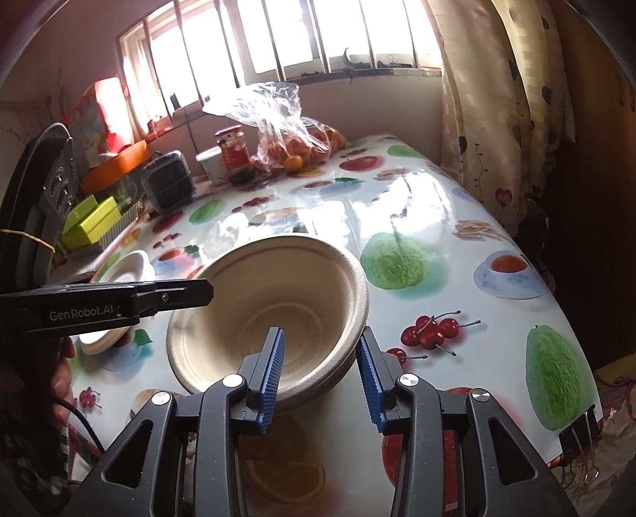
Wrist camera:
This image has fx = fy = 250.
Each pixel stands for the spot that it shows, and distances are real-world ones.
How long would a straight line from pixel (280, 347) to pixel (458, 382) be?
about 128 millimeters
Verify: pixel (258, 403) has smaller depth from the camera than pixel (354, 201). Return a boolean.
true
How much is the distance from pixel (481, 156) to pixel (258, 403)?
about 586 millimeters
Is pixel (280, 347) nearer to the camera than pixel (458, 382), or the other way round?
pixel (280, 347)
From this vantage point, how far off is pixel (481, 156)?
about 408 millimeters
